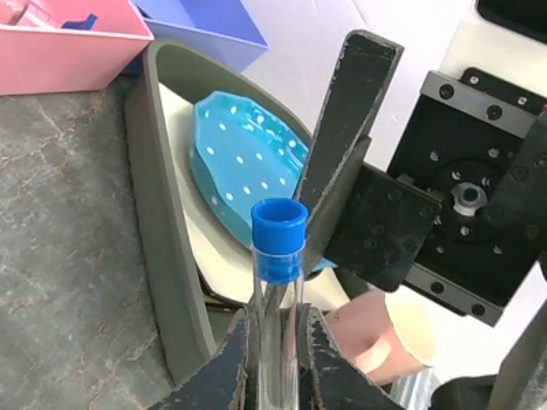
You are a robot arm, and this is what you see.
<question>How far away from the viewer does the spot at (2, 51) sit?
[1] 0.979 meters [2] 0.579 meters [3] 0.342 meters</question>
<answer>3</answer>
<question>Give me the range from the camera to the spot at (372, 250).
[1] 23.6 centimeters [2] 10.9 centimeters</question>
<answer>1</answer>
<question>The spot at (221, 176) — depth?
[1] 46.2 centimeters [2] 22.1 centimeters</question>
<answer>1</answer>
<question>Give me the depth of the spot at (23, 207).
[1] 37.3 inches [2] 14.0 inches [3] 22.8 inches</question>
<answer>2</answer>
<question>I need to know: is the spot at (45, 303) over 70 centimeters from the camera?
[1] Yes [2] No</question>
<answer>2</answer>
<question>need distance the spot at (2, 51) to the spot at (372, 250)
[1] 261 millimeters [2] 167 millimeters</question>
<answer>1</answer>
